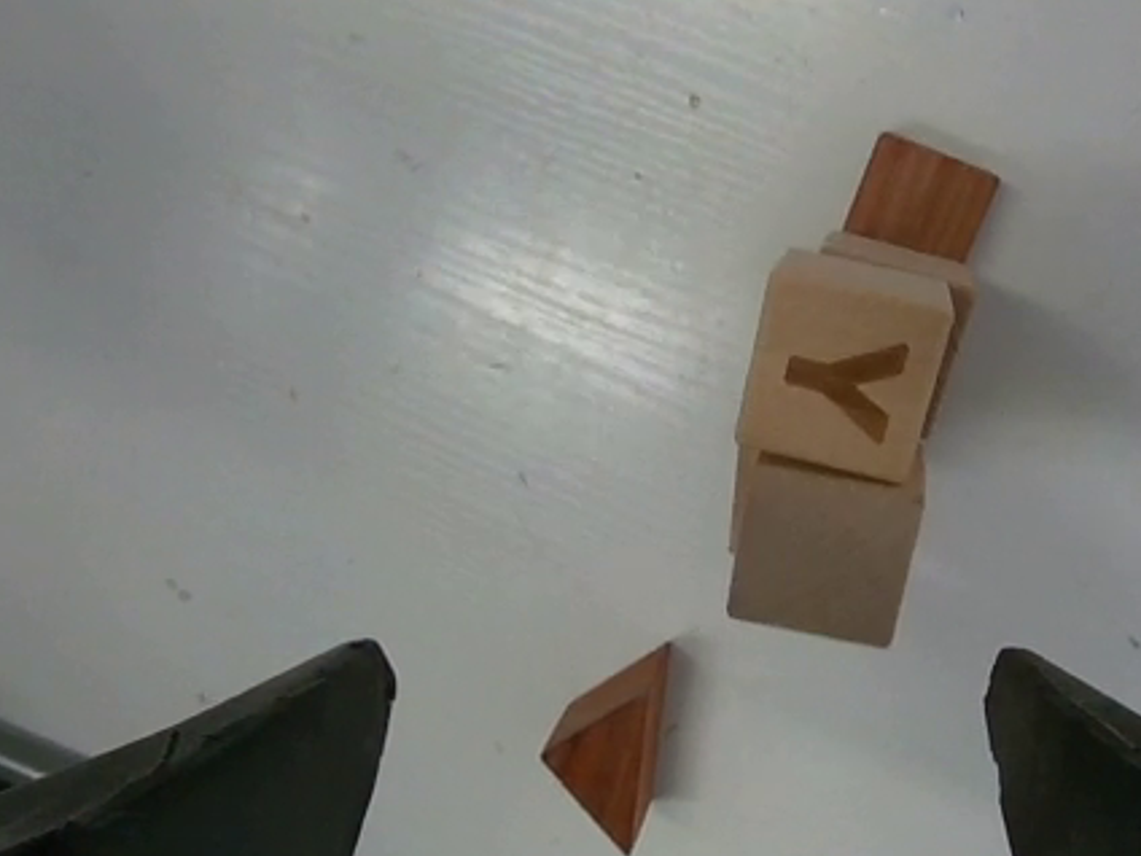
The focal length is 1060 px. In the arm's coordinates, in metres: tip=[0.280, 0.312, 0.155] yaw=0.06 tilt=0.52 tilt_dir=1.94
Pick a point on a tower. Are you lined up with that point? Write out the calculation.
Tower: pixel (832, 480)
Spot straight below the gripper: (734, 559)
Gap right in the image ~ 0.016 m
Gap up in the image ~ 0.015 m
Image right, in the arm's axes = (cos(yaw), sin(yaw)) = (cos(0.06), sin(0.06)) = (0.998, 0.060)
Image up, in the arm's axes = (-sin(yaw), cos(yaw)) = (-0.060, 0.998)
Move = gap right * image right + gap up * image up = 0.016 * (0.998, 0.060) + 0.015 * (-0.060, 0.998) = (0.015, 0.016) m
New position = tip + move = (0.280, 0.312) + (0.015, 0.016) = (0.295, 0.328) m
Length of the move = sqrt(0.015**2 + 0.016**2) = 0.022 m
Lined up (within 0.02 m)? 0.022 >= 0.02, so no
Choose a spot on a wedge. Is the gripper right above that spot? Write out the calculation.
Wedge: pixel (617, 744)
Spot straight below the gripper: (734, 559)
Gap right in the image ~ -0.048 m
Gap up in the image ~ -0.091 m
Image right, in the arm's axes = (cos(yaw), sin(yaw)) = (cos(0.06), sin(0.06)) = (0.998, 0.060)
Image up, in the arm's axes = (-sin(yaw), cos(yaw)) = (-0.060, 0.998)
Move = gap right * image right + gap up * image up = -0.048 * (0.998, 0.060) + (-0.091) * (-0.060, 0.998) = (-0.042, -0.094) m
New position = tip + move = (0.280, 0.312) + (-0.042, -0.094) = (0.238, 0.218) m
Length of the move = sqrt((-0.042)**2 + (-0.094)**2) = 0.103 m
Lined up (within 0.02 m)? 0.103 >= 0.02, so no
